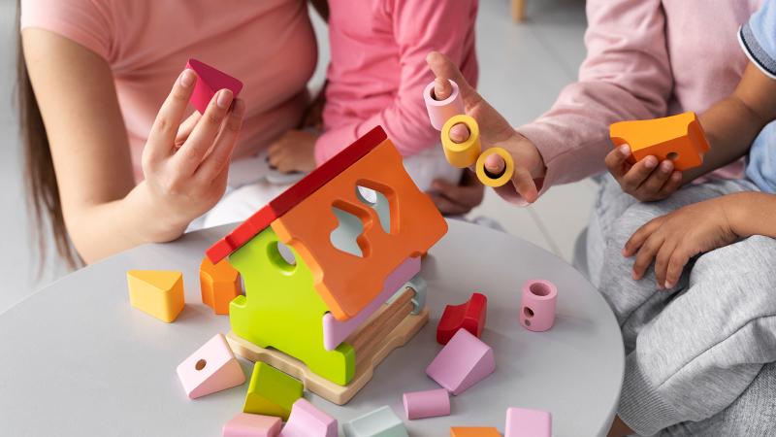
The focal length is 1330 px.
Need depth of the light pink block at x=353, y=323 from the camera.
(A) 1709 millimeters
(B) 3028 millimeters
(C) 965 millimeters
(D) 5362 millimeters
C

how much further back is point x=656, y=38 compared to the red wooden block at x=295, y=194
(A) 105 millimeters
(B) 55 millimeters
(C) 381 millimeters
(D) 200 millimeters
C

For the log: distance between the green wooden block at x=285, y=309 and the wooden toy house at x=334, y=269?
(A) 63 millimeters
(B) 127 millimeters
A

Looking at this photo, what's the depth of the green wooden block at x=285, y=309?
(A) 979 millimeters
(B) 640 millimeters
A

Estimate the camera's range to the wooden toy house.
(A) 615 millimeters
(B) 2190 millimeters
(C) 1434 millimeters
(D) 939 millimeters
D

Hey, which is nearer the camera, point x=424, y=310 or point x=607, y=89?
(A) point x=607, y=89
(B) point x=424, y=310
B

